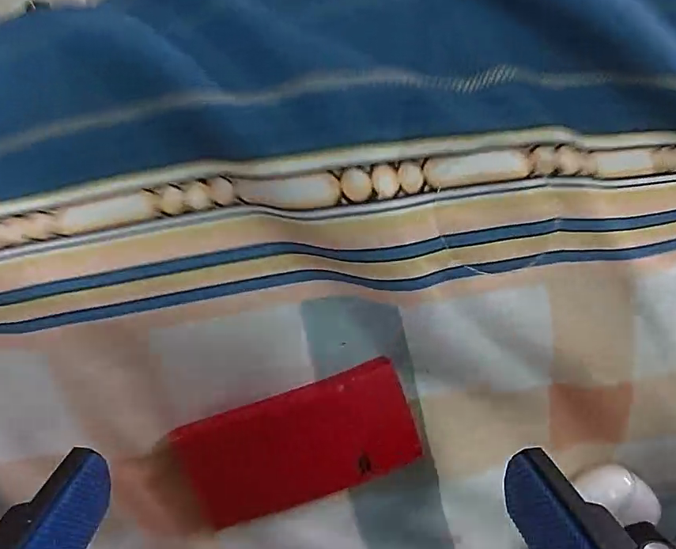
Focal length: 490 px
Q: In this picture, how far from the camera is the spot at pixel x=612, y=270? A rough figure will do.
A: Approximately 121 millimeters.
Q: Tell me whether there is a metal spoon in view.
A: No, there is no metal spoon in view.
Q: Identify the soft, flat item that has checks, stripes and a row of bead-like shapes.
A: It is a patterned fabric, such as a bedsheet or tablecloth.
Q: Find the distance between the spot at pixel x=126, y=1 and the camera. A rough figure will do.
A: Depth: 104 millimeters.
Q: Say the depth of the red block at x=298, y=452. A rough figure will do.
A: That's 116 millimeters.
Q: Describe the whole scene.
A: A red rectangular block lies on a patterned cloth with pale checks, striped bands and a blue section across the top. Two blue-and-black gripper fingers show at the lower left and lower right. A glossy white object, only partly in view, sits beside the right finger.
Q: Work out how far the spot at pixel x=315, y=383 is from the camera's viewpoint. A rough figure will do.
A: Maybe 118 millimeters.
